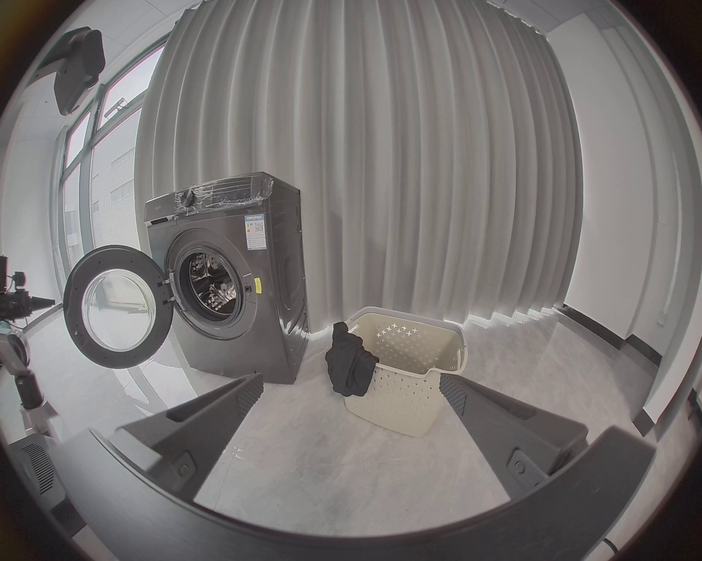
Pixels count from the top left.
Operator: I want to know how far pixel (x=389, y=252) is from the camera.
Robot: 99.2 cm
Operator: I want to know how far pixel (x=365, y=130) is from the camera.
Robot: 83.4 cm
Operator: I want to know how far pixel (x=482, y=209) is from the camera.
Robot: 92.1 cm
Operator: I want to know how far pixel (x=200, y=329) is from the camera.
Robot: 66.7 cm
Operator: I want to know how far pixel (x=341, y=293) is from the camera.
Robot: 107.2 cm
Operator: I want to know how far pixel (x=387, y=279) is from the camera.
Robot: 104.4 cm
